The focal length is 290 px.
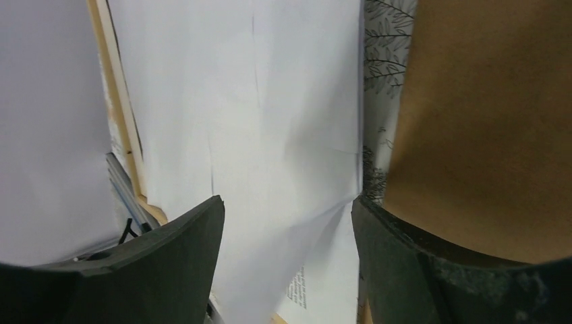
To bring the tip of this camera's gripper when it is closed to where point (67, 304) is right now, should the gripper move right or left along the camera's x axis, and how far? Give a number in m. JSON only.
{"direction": "left", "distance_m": 0.038}

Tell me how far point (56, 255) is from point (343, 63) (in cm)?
86.1

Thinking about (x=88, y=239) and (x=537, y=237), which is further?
(x=88, y=239)

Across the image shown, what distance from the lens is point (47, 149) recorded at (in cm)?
55.6

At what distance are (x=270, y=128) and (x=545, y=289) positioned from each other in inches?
6.74

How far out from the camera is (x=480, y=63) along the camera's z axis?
0.107m

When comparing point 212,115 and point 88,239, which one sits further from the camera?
point 88,239

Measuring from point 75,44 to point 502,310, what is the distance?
0.637 m

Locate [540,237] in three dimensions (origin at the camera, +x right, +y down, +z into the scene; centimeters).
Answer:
(9.5, 2.7, 10.9)

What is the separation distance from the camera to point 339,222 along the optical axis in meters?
0.172

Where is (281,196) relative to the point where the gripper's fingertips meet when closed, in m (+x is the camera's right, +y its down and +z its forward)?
(-0.004, 0.004, 0.060)

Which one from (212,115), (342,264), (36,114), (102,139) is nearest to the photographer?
(342,264)

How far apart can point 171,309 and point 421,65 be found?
0.129 meters

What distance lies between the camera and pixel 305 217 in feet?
0.634

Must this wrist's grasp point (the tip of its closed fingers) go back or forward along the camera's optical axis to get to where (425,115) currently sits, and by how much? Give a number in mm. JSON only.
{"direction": "back", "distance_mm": 22}

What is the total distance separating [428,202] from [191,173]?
26.1 centimetres

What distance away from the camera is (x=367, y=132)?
15.1cm

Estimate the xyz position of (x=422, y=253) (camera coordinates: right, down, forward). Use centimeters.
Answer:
(3.4, 2.2, 7.4)

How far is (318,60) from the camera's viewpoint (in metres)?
0.154

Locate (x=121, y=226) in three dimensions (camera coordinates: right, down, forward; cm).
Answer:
(-42.5, 15.5, 73.6)

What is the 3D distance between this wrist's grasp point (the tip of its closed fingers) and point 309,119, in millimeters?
51

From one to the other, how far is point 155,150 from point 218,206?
30.0 centimetres

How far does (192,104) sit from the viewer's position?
28.2 centimetres

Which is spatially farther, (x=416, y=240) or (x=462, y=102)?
(x=462, y=102)

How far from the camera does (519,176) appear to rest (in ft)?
0.355

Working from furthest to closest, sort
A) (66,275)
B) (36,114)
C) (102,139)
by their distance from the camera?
(102,139) → (36,114) → (66,275)

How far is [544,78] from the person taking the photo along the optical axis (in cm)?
9.6
